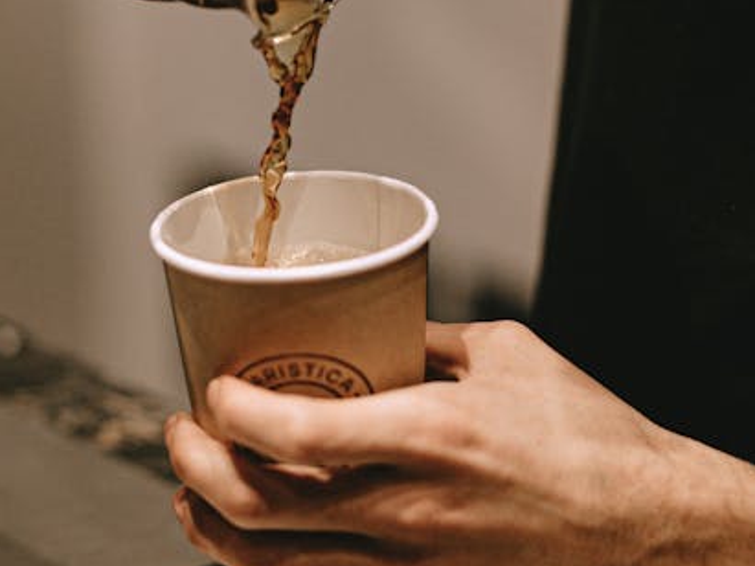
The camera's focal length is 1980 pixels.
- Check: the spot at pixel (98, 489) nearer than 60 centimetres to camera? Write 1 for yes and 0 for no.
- 0
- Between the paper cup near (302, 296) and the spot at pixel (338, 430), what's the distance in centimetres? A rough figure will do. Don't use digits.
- four centimetres
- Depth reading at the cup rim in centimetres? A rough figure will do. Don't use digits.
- fifty-three centimetres
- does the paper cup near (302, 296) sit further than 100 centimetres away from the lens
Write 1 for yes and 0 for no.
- 0
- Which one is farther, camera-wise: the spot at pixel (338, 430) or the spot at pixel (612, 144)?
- the spot at pixel (612, 144)
